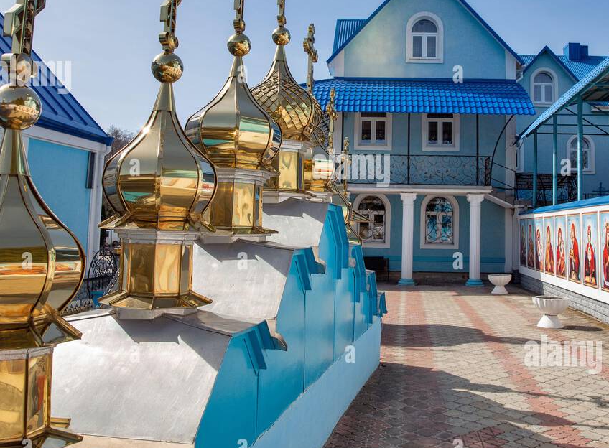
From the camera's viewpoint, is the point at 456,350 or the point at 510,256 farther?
the point at 510,256

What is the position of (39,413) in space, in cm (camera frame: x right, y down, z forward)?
(-73, 52, 157)

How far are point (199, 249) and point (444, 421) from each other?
345cm

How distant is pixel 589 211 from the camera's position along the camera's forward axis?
11701mm

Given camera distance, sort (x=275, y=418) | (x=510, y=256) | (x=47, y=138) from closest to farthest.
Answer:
(x=275, y=418) < (x=47, y=138) < (x=510, y=256)

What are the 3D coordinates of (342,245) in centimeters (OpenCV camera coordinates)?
(40, 21, 545)

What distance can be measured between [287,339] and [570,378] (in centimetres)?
541

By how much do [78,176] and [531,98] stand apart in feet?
67.6

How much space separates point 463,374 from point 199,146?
17.8 ft

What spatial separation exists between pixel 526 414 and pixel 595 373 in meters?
2.35

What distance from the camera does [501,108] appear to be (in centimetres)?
1804

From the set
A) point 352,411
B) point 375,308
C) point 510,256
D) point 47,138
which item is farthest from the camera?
point 510,256

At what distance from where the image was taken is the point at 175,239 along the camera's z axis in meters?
2.55

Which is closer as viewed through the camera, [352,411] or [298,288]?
[298,288]

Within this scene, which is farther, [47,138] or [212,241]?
[47,138]

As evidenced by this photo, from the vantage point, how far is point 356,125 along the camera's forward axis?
2035 cm

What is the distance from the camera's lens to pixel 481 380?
23.4ft

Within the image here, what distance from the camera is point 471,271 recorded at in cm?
1851

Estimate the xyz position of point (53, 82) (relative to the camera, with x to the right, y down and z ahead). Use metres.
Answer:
(-4.99, -2.84, 11.06)

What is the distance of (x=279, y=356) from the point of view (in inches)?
133

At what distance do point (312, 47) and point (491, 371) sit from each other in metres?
5.21

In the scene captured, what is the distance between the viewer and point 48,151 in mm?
9820

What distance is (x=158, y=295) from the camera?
2550 millimetres
